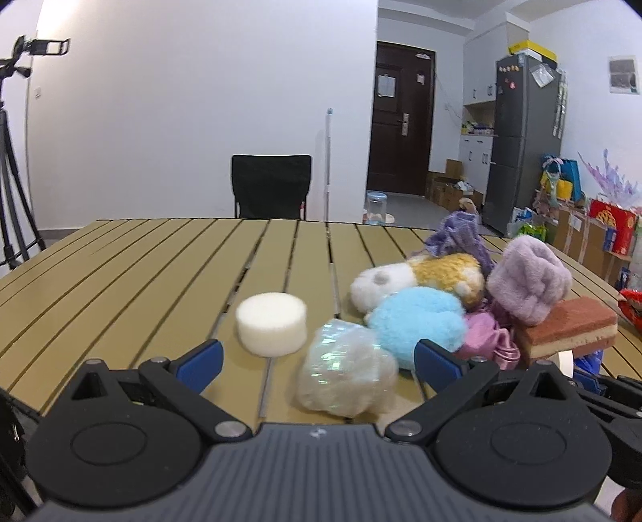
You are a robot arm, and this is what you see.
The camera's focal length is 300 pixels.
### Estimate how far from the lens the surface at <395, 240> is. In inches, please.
21 in

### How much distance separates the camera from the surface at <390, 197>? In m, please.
3.69 m

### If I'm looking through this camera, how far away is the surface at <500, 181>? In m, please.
2.40 m

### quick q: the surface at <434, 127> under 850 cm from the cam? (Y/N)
Y

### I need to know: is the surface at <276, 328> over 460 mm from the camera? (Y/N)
N

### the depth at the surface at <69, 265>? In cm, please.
37 cm

